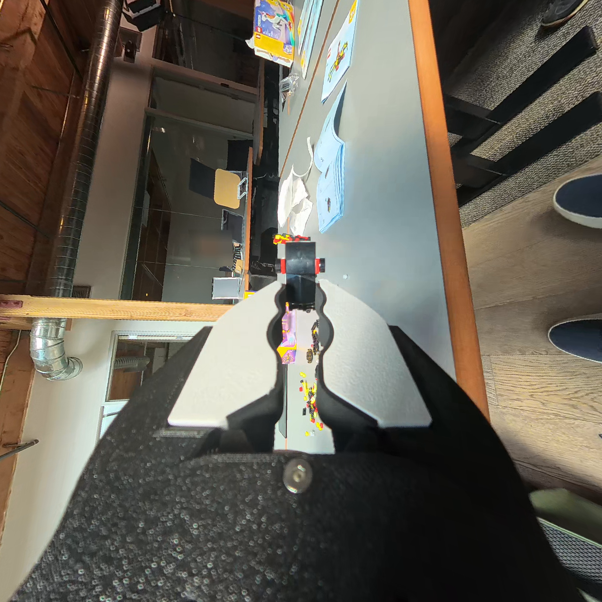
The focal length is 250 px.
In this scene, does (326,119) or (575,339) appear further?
(575,339)

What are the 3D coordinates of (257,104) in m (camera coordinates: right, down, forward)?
(-0.477, -2.141, 2.752)

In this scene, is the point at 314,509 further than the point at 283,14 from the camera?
No

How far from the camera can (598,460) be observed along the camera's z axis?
62.0cm

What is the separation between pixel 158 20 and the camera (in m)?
2.248

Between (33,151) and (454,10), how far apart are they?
487.0 centimetres

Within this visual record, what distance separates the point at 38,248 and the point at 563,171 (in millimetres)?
5171

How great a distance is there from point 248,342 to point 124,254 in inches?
185.26

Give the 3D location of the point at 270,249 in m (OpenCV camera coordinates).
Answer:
(-0.333, -0.568, 2.781)

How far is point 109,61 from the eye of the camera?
11.547 ft

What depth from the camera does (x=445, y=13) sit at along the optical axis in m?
1.160

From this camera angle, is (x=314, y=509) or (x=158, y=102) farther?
(x=158, y=102)

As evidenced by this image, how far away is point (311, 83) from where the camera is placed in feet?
2.235

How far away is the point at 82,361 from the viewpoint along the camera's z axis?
3.409m

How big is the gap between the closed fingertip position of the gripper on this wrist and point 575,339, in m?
0.854

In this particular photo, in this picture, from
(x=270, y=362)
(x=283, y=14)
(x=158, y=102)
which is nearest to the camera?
(x=270, y=362)

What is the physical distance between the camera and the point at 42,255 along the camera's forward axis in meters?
3.480

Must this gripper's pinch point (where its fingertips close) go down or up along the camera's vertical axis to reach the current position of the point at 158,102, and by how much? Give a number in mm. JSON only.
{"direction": "up", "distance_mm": 3644}

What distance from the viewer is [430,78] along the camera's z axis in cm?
28.2

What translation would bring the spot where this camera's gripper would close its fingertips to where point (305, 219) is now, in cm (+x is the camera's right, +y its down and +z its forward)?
(1.2, -19.9, 50.1)

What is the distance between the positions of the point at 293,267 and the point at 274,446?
2.887 ft

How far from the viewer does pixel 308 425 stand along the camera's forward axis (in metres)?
0.550

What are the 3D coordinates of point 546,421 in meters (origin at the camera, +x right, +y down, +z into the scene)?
(0.701, 0.344, 0.721)

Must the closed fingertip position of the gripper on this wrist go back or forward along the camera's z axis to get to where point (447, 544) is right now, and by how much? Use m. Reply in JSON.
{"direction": "back", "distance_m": 0.102}

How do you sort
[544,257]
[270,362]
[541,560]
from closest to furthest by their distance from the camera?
[541,560] < [270,362] < [544,257]

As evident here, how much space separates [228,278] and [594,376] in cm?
277.2

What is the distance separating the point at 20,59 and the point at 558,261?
197.67 inches
